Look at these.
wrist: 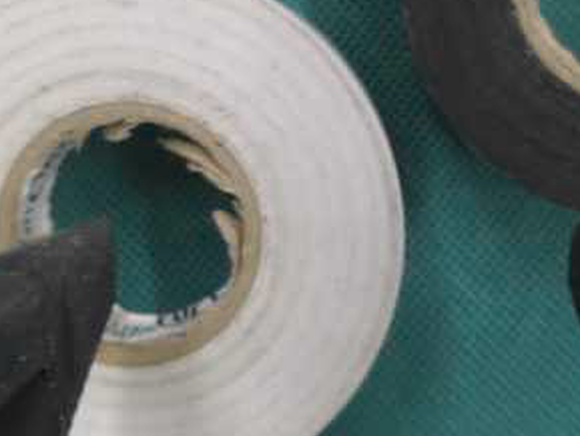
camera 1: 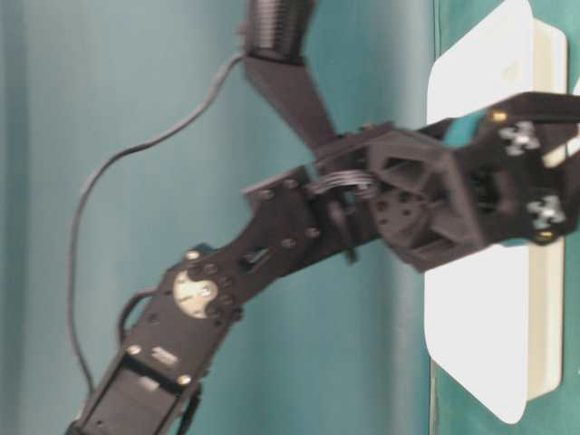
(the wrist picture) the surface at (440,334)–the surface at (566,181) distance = 36 mm
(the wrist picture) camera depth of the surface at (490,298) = 200 mm
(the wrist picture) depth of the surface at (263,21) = 176 mm
